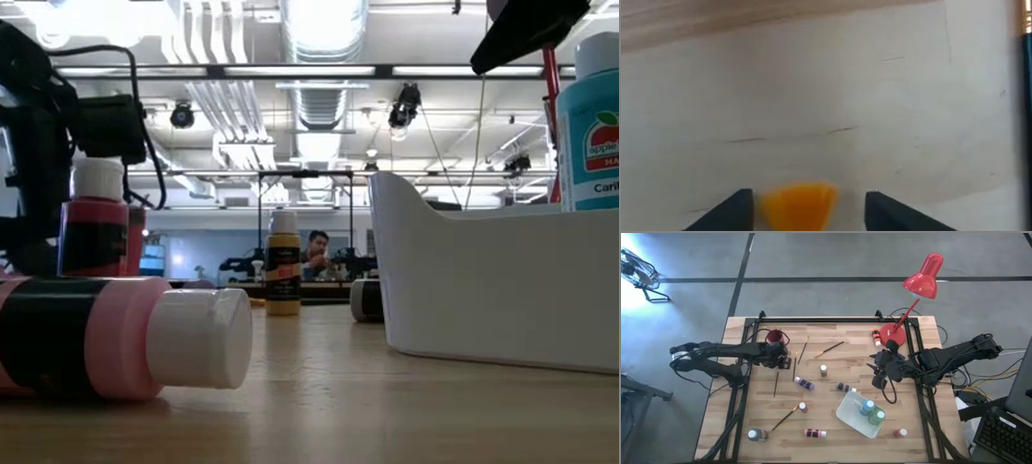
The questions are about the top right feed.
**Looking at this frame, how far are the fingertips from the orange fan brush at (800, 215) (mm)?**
19 mm

